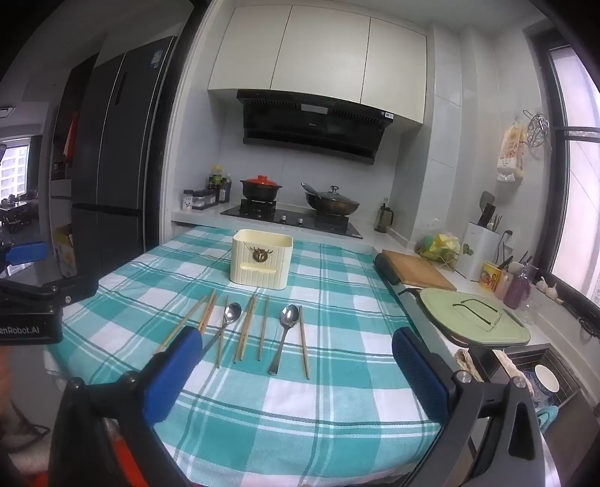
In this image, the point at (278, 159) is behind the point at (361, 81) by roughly 54.2 cm.
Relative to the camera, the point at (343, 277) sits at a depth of 78.7 cm.
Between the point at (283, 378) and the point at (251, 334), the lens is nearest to the point at (283, 378).
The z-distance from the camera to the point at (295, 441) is 23.2 cm.
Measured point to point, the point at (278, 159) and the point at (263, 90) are 53.6 cm apart.
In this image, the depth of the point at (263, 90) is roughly 100.7 cm.
